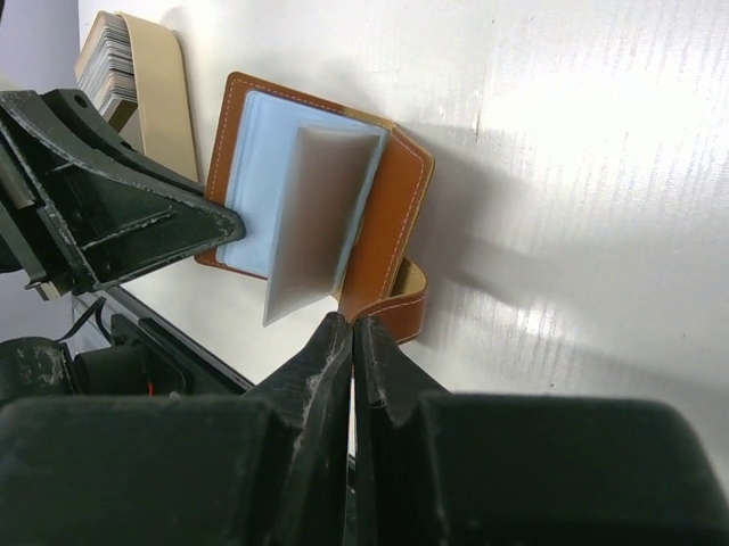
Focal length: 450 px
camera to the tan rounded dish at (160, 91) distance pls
Around 34.5 cm
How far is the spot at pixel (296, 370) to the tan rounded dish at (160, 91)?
Around 33.1 cm
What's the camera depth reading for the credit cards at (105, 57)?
Around 33.2 cm
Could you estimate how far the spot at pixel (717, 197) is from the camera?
Around 13.7 cm
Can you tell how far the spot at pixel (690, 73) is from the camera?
Around 13.9 cm
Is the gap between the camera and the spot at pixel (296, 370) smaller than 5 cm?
No
